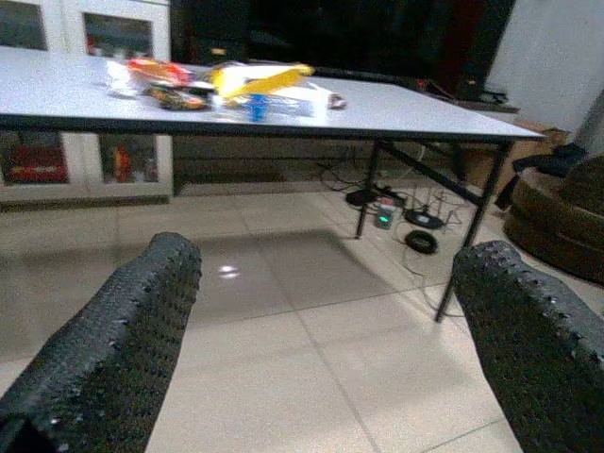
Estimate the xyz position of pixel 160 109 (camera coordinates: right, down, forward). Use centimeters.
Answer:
(-24.1, -19.4, 66.7)

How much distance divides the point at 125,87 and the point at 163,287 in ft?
2.407

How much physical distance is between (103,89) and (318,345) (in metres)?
0.860

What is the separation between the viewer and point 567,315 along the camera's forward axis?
2.61 inches

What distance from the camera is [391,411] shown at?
0.975m

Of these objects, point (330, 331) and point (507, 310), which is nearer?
point (507, 310)

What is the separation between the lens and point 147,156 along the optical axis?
1.627 meters

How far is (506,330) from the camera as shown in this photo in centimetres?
7.9

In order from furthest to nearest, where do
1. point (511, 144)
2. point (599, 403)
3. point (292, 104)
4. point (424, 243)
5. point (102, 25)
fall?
point (424, 243) → point (102, 25) → point (511, 144) → point (292, 104) → point (599, 403)

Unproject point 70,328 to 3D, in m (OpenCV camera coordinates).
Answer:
(-0.038, 0.018, 0.063)

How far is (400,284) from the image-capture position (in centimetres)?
145.9

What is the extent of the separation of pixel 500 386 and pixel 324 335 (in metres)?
1.137

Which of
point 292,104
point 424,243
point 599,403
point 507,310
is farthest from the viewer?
point 424,243

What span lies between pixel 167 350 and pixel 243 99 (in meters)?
0.702

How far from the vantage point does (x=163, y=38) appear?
143.7 cm

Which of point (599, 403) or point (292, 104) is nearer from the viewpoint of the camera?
point (599, 403)

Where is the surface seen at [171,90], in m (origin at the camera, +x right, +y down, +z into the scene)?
(-0.222, -0.228, 0.665)

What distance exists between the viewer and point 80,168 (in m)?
1.525

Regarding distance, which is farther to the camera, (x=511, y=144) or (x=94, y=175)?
(x=94, y=175)

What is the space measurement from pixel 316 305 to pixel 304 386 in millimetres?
325

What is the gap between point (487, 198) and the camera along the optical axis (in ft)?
3.575

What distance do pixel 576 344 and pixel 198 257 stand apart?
0.277ft

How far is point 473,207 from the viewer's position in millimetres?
2197
